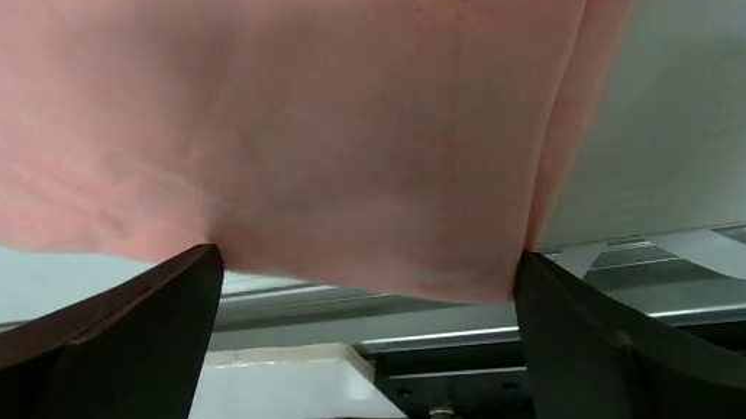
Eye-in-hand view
The Euclidean distance from the gripper fingertips to the cloth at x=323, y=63 is 6.2 centimeters.
